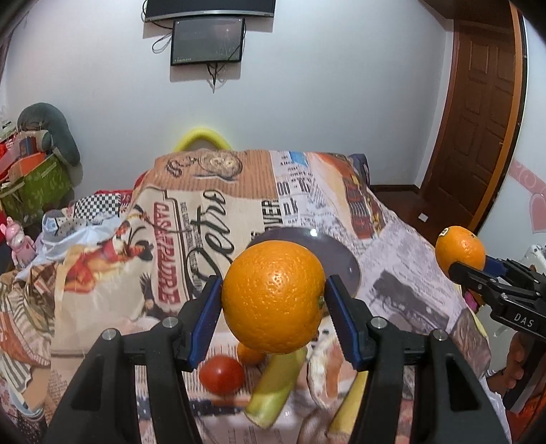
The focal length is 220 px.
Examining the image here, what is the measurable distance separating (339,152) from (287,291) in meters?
1.67

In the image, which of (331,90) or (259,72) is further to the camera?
(331,90)

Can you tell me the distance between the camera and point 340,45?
1.07 meters

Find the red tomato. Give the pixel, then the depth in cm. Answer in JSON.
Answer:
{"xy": [221, 374], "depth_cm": 18.2}

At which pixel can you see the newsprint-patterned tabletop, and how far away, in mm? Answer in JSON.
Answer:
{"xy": [401, 250], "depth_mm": 418}

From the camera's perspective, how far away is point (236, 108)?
1207 millimetres

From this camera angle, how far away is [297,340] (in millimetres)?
100

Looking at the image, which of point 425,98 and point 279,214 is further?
point 425,98

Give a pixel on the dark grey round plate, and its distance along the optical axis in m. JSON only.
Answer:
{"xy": [341, 259], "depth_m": 0.381}

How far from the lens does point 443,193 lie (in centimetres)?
168.4

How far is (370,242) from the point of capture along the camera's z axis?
436mm

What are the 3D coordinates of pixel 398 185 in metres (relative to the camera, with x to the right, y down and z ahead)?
(1.296, -0.374, 1.996)

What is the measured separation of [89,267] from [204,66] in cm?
122.1

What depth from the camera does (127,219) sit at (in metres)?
0.35

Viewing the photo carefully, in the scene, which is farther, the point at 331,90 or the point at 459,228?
the point at 331,90

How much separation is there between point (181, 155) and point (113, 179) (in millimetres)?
1016

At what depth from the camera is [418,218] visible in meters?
1.66

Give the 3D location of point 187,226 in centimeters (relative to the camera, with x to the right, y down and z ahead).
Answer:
(-17.2, 1.0, 42.1)

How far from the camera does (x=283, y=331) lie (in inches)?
3.79

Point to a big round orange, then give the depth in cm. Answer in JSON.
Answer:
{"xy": [274, 296], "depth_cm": 9.8}

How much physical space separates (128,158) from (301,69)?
4.053 feet
